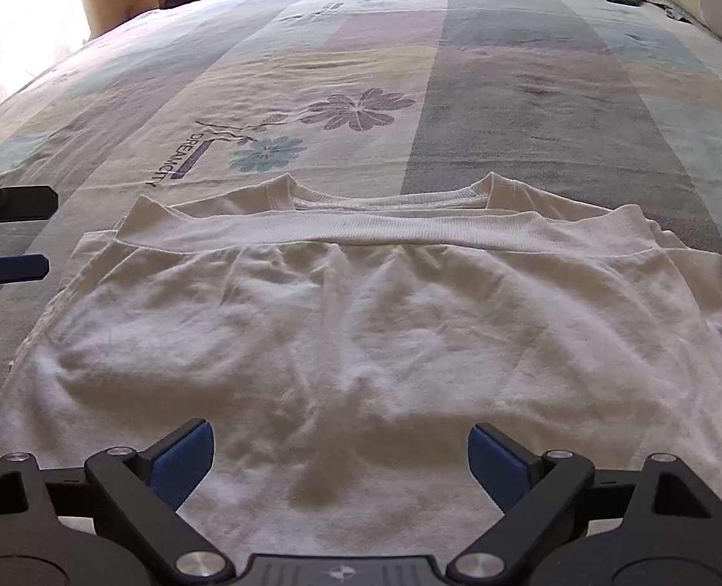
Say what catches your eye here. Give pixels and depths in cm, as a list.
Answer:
- bed [517,73]: 47.4 cm
- white sweatshirt [371,327]: 23.5 cm

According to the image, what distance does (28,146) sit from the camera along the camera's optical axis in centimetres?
59.8

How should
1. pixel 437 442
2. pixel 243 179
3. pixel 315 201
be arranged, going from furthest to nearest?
pixel 243 179 → pixel 315 201 → pixel 437 442

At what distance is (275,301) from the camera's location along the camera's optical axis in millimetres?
249

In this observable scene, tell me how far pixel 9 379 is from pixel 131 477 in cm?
24.4

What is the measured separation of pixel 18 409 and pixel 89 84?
80.5 centimetres

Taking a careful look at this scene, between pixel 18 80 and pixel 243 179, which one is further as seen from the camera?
pixel 18 80

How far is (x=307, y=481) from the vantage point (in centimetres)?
19.2

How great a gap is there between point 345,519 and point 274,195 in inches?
9.36

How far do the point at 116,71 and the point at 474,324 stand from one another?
0.90 metres

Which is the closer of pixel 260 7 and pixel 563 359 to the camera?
pixel 563 359

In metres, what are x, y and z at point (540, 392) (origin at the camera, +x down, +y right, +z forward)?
(0.043, 0.079, 0.195)

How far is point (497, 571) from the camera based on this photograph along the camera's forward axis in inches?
2.12

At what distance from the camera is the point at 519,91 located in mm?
443

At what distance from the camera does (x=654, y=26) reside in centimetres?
64.5

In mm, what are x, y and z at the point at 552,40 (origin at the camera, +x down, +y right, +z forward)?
(-356, 269, 558)

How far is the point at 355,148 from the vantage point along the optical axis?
0.40 meters

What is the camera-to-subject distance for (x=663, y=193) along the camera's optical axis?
11.97 inches
